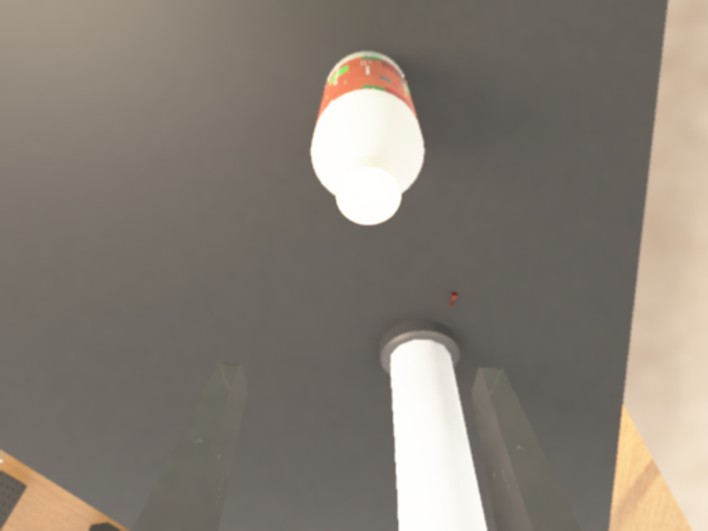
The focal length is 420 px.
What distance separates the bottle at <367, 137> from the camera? about 21.0 cm
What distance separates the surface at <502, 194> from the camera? about 37.4 cm
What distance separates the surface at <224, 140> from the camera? about 34.8 cm
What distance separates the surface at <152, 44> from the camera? about 30.5 cm
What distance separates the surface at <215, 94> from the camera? about 32.5 cm
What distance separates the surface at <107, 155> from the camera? about 35.7 cm
